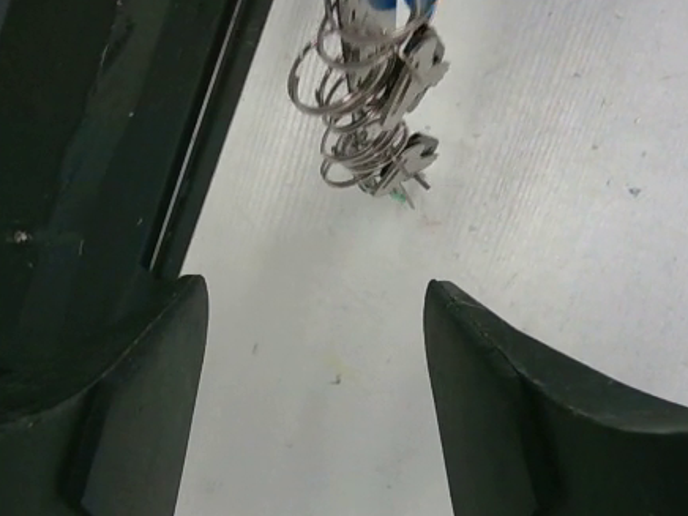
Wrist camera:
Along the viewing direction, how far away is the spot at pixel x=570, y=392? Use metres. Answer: 0.082
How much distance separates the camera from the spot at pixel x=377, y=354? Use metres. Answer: 0.352
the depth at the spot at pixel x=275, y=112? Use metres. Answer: 0.352
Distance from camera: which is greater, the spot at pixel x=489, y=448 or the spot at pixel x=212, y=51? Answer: spot at pixel x=212, y=51
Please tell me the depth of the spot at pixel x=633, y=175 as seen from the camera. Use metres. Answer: 0.330
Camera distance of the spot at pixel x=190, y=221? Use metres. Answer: 0.365
